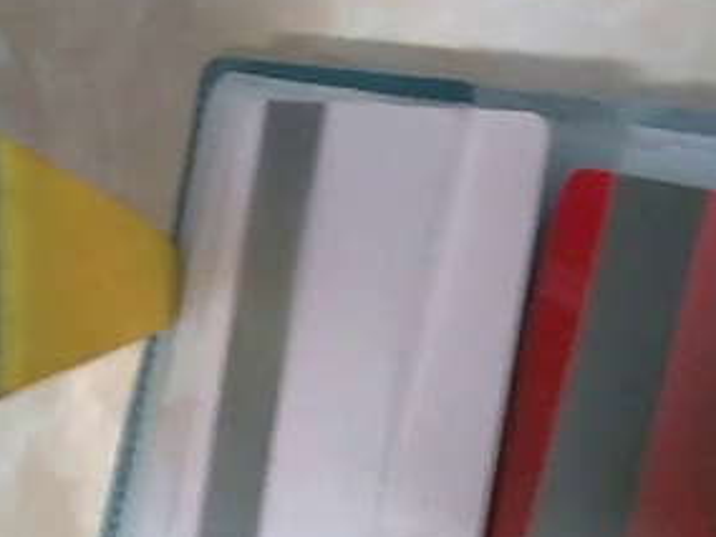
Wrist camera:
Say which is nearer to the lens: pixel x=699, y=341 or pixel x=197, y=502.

pixel x=699, y=341

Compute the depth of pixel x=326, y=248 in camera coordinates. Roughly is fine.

6 inches

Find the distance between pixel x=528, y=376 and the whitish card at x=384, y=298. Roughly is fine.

1 inch

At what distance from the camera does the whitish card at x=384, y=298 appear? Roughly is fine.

5 inches

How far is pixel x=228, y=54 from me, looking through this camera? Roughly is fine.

7 inches

